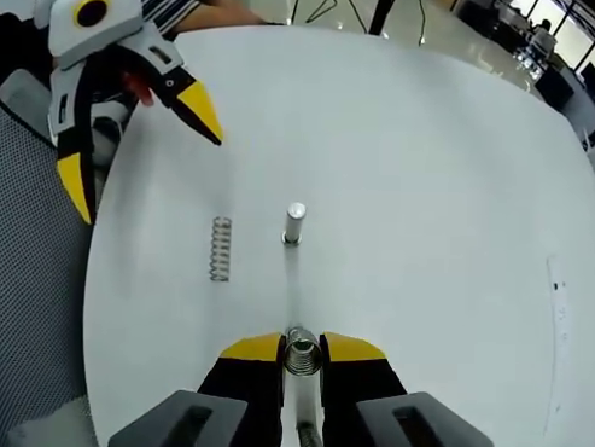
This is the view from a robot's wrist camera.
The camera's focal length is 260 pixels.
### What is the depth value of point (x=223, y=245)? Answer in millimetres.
209 millimetres.

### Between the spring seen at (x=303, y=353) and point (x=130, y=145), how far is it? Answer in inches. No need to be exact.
11 inches.

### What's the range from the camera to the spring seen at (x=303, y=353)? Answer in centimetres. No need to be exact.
11 centimetres.

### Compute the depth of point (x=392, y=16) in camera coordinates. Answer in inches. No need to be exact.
74 inches.

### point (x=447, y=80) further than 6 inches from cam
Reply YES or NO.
YES.

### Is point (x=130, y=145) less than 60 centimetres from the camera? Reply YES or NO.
YES.

